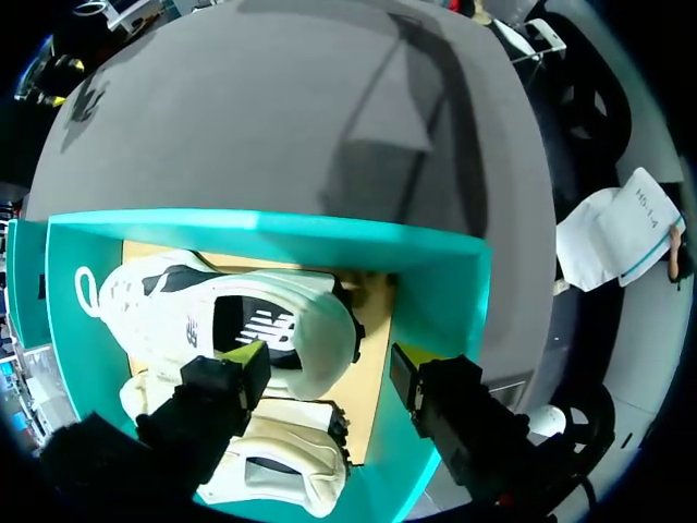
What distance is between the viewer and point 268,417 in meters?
0.179

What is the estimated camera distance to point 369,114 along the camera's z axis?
9.29 inches

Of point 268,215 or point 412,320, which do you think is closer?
point 268,215

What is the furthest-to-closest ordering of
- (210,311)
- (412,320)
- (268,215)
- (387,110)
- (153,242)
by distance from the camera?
1. (387,110)
2. (153,242)
3. (412,320)
4. (210,311)
5. (268,215)

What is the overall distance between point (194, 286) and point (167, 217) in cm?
5.6

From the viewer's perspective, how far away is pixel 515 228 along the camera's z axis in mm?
240

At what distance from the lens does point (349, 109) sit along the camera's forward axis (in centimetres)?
23.5

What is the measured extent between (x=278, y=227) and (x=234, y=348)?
0.129m

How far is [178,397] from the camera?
2.21 inches

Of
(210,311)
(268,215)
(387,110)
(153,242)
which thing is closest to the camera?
(268,215)

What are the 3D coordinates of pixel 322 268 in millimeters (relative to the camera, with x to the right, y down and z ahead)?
(-15, 9, 219)

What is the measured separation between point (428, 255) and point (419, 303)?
0.064 metres

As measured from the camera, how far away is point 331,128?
234mm

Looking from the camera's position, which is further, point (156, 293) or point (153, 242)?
point (153, 242)

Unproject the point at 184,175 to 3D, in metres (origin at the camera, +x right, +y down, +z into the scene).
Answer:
(-0.193, -0.104, 0.227)

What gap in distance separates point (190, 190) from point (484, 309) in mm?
302

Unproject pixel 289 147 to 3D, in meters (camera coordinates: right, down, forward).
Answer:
(-0.056, -0.125, 0.232)

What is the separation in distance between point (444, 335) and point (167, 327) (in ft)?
0.588

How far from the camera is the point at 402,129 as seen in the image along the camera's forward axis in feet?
0.777

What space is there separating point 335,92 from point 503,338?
0.387 m

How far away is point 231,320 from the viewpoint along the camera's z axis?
16.8 cm

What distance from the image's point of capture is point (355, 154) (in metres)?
0.234

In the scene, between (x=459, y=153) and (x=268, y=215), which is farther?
(x=459, y=153)
